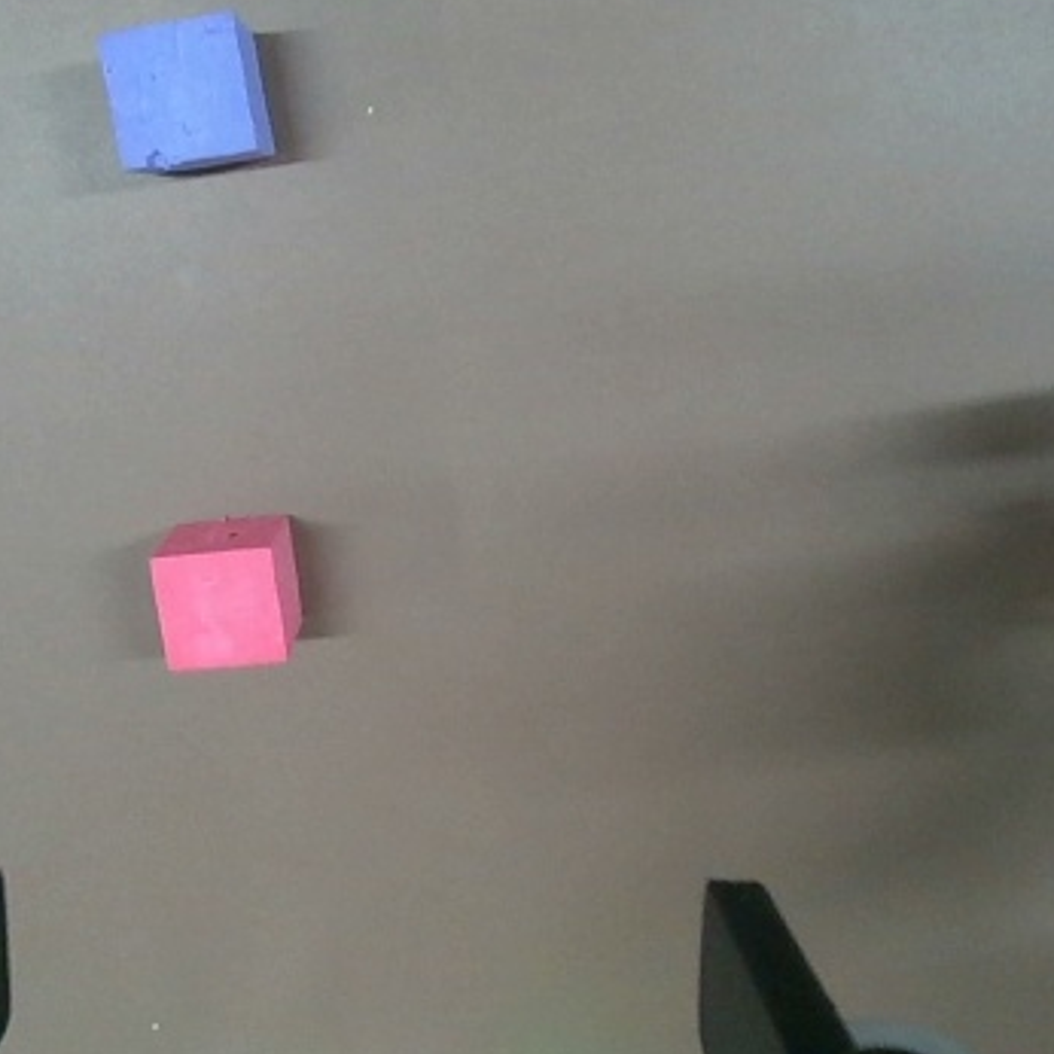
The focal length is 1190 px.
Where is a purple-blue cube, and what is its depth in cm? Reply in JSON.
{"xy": [187, 89], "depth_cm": 51.1}
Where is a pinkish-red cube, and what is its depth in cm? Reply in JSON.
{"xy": [226, 577], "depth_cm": 56.5}
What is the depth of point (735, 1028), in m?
0.14
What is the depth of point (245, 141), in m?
0.52
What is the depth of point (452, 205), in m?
0.58
